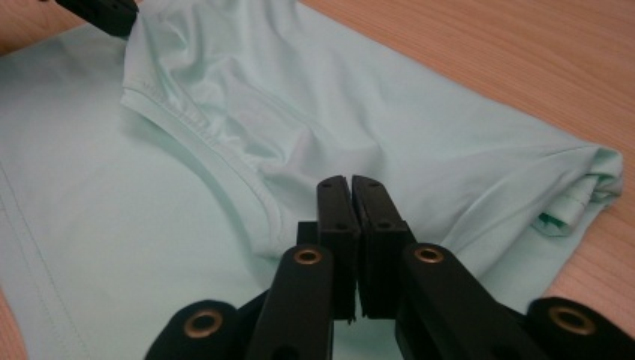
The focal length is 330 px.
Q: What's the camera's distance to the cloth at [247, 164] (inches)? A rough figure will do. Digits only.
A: 7
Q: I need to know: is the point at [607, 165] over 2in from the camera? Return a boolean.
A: True
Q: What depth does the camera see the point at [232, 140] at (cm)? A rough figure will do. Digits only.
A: 19
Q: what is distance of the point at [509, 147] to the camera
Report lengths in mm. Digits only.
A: 175
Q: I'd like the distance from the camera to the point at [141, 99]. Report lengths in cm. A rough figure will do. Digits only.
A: 20
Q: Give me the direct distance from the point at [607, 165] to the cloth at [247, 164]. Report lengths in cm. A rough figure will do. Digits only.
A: 18
